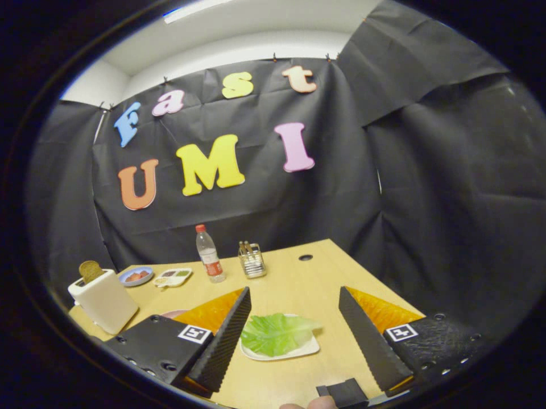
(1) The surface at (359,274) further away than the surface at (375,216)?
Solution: No.
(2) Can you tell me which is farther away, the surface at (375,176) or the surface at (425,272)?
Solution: The surface at (375,176), I'd say.
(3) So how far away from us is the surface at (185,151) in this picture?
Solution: Roughly 899mm from the viewpoint.
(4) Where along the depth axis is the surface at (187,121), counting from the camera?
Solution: Roughly 880mm from the viewpoint.
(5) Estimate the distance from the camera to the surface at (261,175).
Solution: About 929mm.
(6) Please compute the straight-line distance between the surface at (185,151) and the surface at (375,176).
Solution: Around 1062mm.
